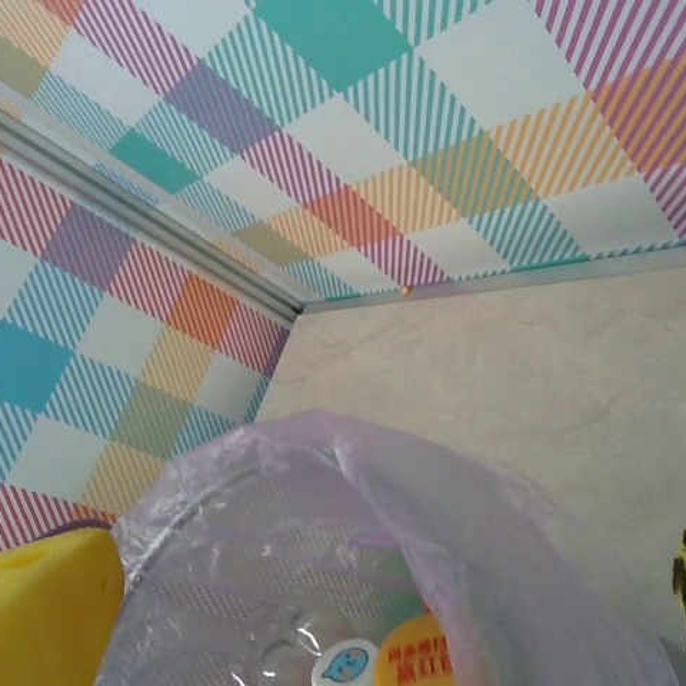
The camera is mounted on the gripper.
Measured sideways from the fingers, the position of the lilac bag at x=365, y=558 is 1.3 cm left.
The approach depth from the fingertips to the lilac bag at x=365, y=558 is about 13.9 cm.
